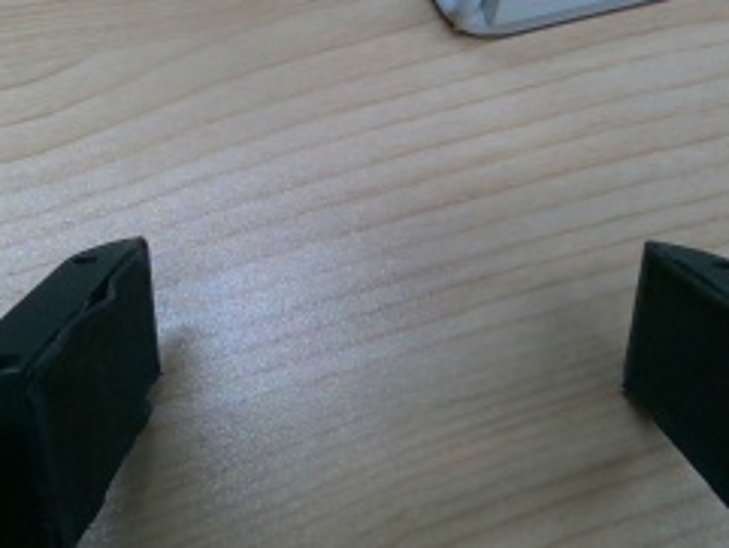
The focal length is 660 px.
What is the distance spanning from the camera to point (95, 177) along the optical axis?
12.0cm

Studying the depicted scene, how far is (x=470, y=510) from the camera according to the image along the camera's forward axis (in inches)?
3.86

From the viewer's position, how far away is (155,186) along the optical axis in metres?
0.120

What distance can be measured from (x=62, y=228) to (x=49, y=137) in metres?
0.021

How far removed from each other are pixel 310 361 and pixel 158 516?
32 mm

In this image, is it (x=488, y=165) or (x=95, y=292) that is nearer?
(x=95, y=292)

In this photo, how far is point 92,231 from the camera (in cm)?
11.5

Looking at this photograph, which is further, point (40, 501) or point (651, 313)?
point (651, 313)

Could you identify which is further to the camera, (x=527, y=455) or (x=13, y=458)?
(x=527, y=455)

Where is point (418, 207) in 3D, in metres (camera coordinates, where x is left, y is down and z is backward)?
(-0.010, -0.012, -0.120)

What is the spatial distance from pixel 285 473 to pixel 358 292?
0.032m

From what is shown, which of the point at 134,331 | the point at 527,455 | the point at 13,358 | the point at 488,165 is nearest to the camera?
the point at 13,358

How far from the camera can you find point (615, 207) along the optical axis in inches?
4.83

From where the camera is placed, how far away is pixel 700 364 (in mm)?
79

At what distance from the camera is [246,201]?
11.9cm

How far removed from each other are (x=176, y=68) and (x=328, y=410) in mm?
78

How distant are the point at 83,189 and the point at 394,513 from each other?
7.9 cm

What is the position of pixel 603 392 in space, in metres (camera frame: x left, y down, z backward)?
(-0.038, 0.019, -0.107)

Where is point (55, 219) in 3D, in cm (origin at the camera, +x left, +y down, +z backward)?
(5.6, -1.0, -11.6)

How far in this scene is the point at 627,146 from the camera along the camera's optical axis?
0.423ft

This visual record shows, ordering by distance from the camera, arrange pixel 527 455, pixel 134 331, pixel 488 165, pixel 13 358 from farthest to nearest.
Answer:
pixel 488 165, pixel 527 455, pixel 134 331, pixel 13 358

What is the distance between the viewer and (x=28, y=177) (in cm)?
11.9

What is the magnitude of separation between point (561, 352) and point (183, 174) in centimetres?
7.4
